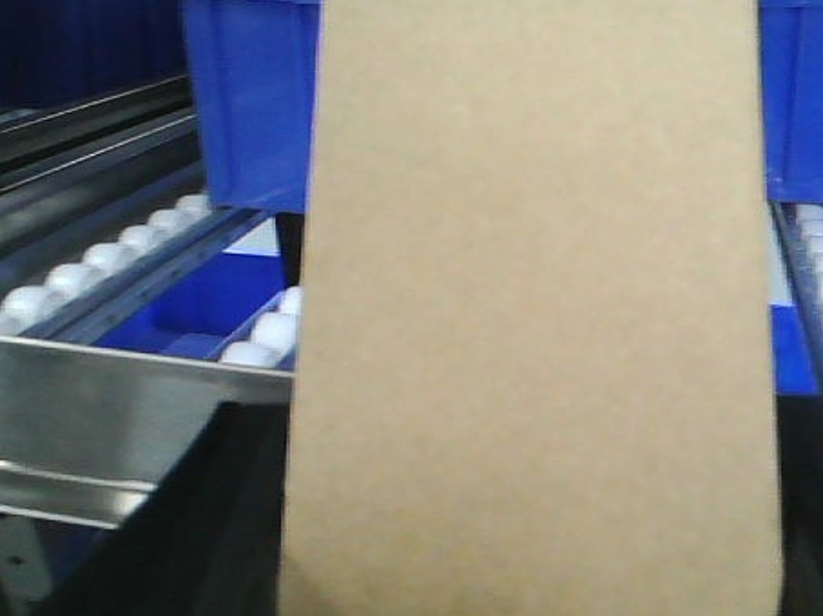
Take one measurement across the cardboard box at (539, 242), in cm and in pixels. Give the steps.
Physical size ≈ 4.6 cm
Endpoints: (305, 242), (767, 242)
Apparent size = 767 - 305 = 462 px
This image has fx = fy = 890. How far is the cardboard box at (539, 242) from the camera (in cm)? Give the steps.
Depth = focal length × physical size / apparent size = 890 × 4.6 / 462 = 8.9 cm
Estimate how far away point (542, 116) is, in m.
0.09
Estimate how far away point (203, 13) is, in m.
0.65
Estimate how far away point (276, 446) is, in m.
0.10
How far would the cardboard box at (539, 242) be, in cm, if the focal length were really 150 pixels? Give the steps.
Depth = focal length × physical size / apparent size = 150 × 4.6 / 462 = 1.5 cm
